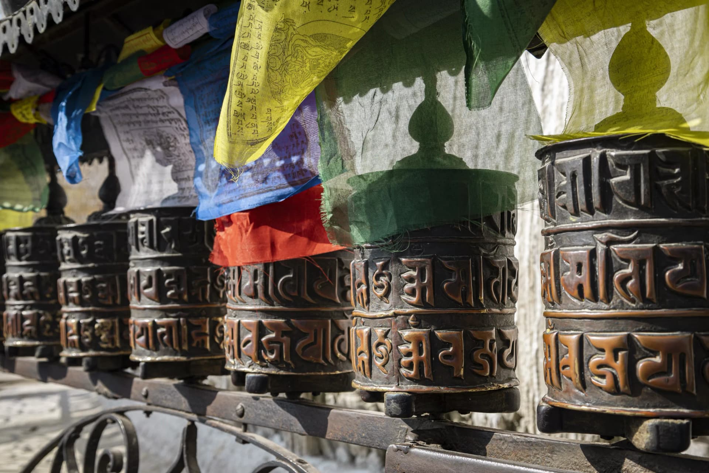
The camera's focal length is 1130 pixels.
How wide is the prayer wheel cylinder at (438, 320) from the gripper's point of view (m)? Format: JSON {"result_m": 0.21}
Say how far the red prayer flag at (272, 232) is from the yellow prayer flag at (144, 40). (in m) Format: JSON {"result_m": 0.40}
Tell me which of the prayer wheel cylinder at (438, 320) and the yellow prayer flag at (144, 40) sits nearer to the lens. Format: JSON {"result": "prayer wheel cylinder"}
